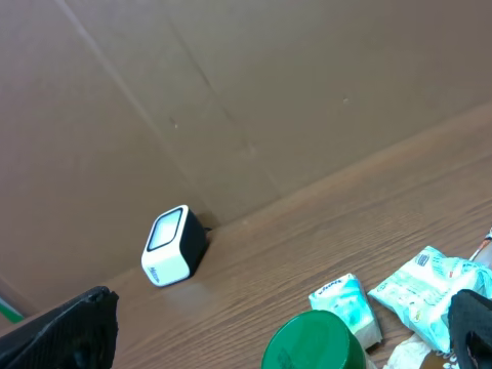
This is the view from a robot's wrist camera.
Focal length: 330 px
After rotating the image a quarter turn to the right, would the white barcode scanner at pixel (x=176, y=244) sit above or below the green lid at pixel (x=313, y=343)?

above

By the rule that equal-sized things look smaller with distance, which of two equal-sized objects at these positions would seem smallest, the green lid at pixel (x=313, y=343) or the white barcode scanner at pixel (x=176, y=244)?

the white barcode scanner

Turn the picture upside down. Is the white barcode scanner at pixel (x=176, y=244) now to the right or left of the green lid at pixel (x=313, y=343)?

right

